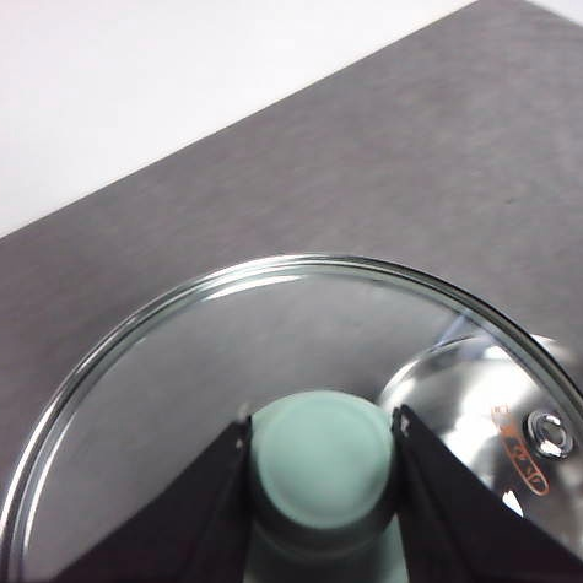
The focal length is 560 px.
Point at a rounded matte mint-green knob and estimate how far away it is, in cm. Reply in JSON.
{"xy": [320, 442], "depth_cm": 10.4}
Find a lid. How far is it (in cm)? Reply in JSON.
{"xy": [258, 332], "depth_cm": 17.1}
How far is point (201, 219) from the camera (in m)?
0.554
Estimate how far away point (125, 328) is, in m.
0.159
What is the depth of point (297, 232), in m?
0.545
